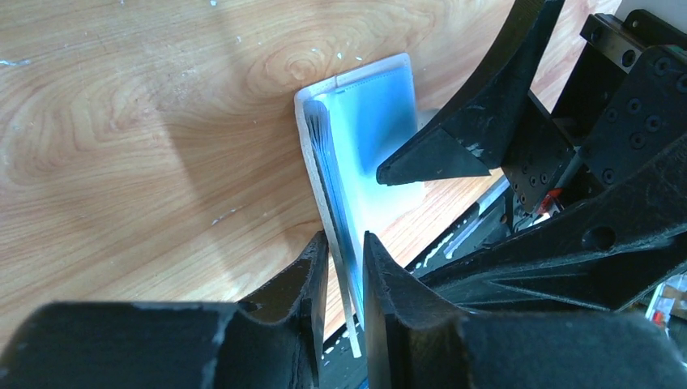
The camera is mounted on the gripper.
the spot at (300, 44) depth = 0.17 metres.
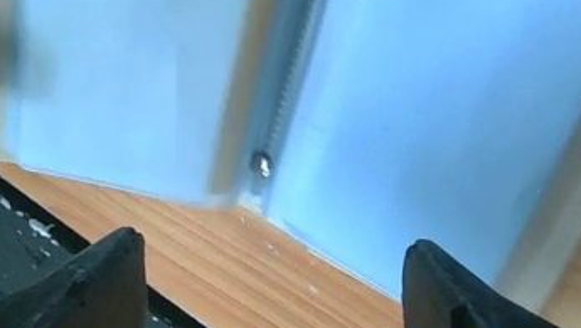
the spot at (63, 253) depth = 0.26 metres.
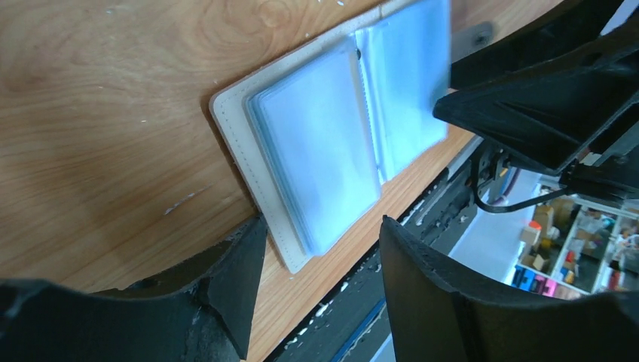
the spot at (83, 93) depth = 0.09 metres.
